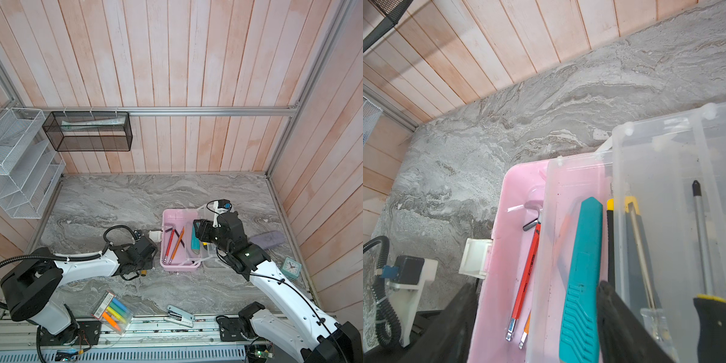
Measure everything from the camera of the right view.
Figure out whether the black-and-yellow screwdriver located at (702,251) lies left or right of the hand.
Right
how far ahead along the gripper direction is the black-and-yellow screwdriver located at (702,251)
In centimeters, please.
3.7 cm
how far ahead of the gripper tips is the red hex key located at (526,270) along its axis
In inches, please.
5.9 in
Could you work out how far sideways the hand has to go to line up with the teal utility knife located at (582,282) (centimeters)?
Right 4.9 cm
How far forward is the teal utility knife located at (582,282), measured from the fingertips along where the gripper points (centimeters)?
6.5 cm
